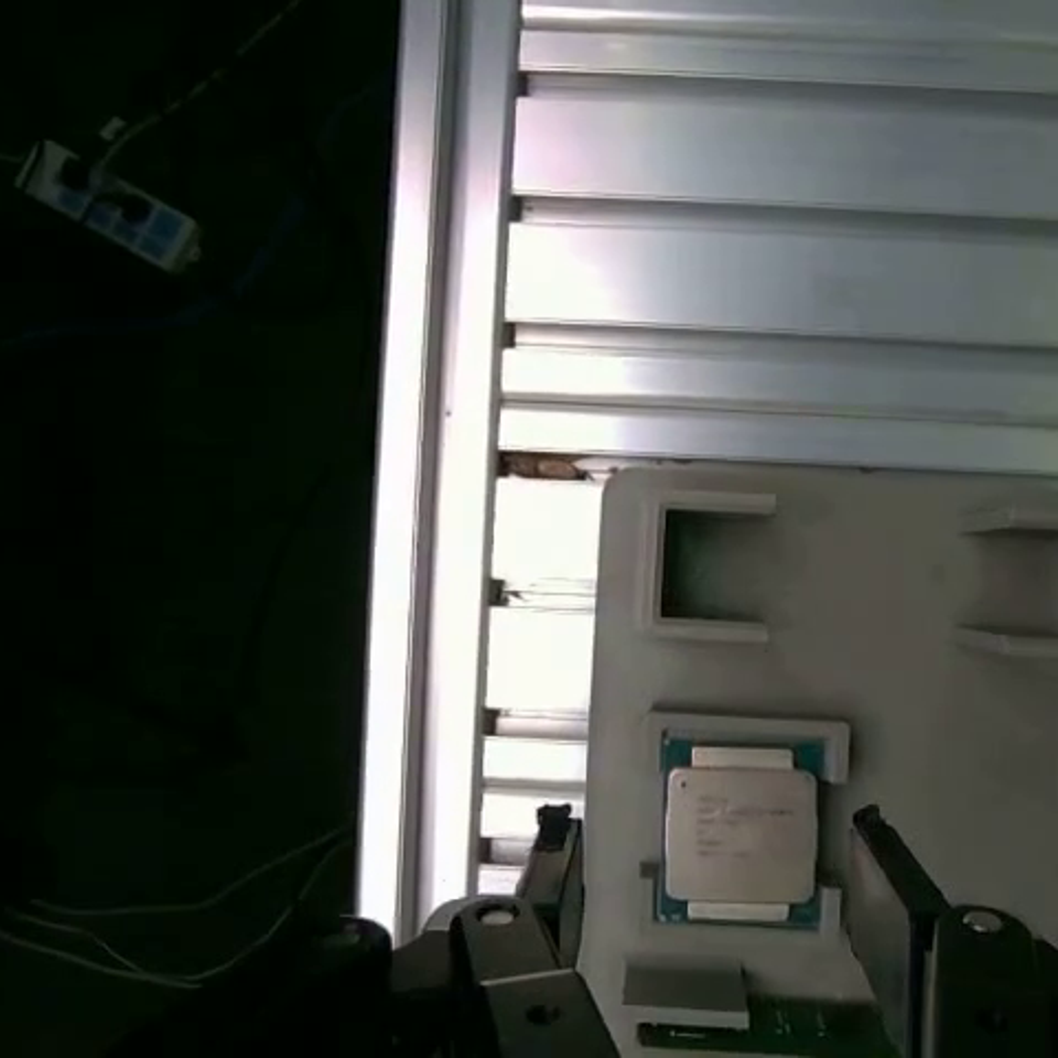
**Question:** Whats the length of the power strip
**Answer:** About 0.248 m

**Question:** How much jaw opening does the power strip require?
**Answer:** About 0.069 m

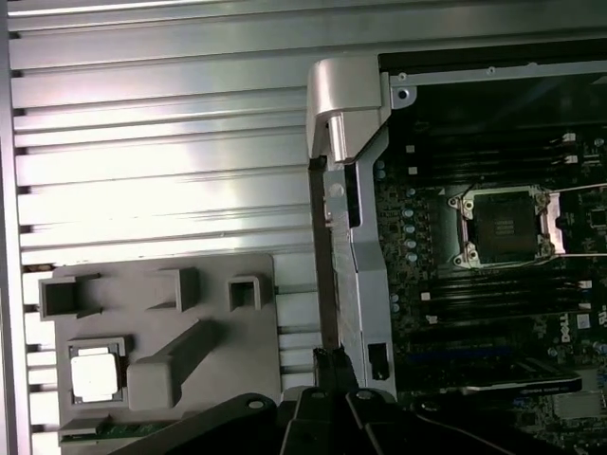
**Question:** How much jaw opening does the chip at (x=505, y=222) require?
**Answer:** About 0.061 m

